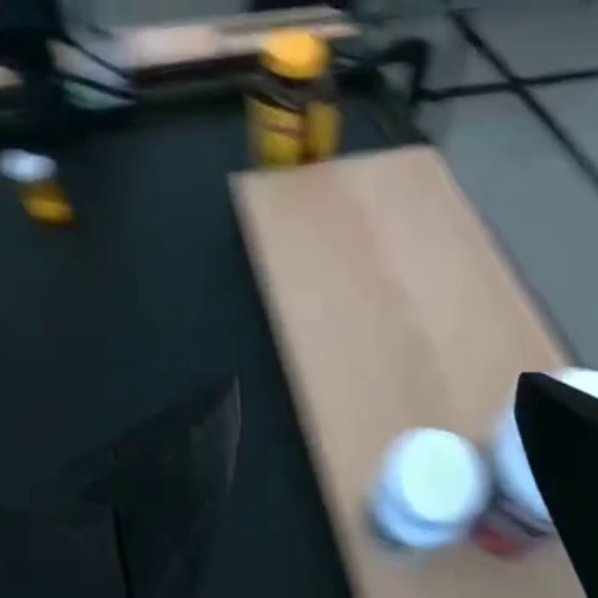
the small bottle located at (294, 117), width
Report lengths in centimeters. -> 8
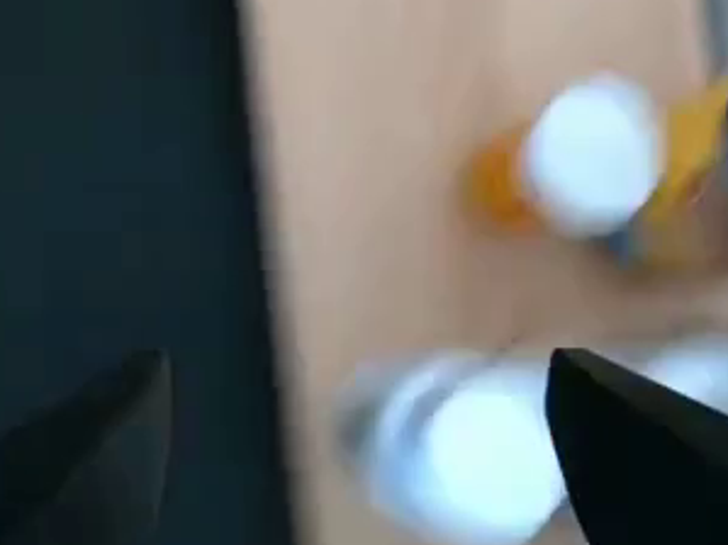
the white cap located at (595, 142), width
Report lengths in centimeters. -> 5
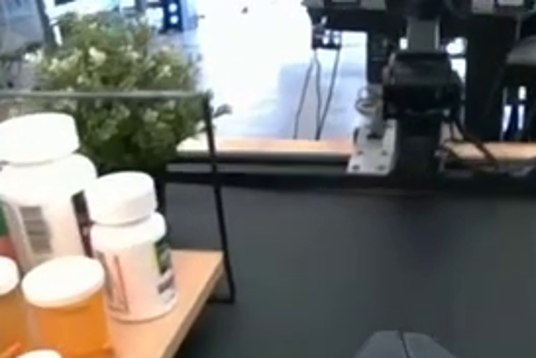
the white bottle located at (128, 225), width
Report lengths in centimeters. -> 5
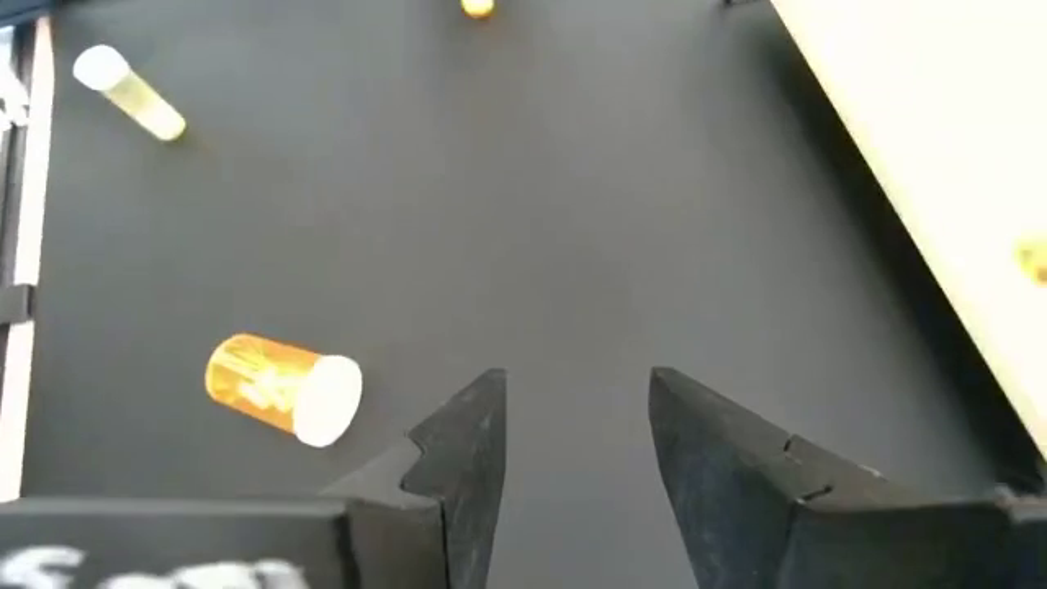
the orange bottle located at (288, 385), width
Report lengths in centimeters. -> 4
